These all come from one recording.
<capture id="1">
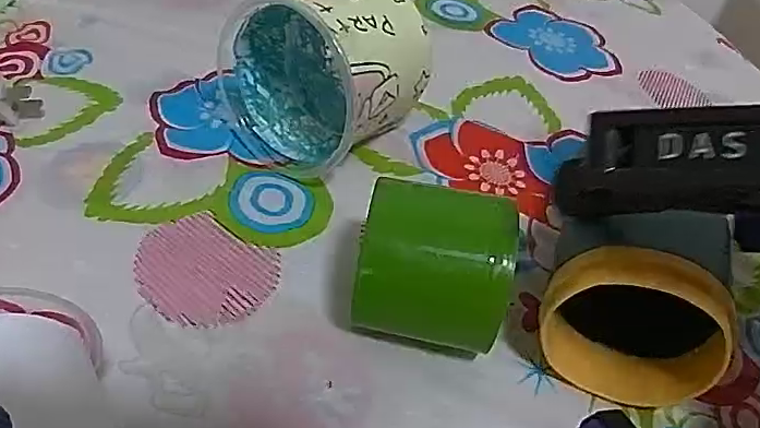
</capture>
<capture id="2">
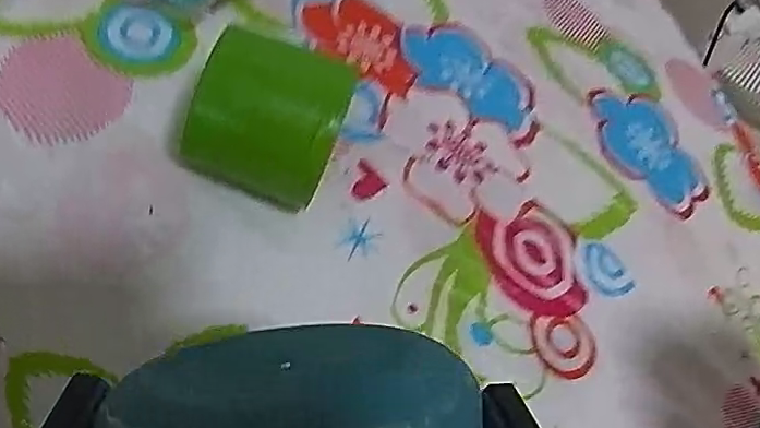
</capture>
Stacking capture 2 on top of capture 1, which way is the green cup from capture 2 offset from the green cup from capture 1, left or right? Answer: Left.
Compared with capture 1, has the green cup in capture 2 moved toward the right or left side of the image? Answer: Left.
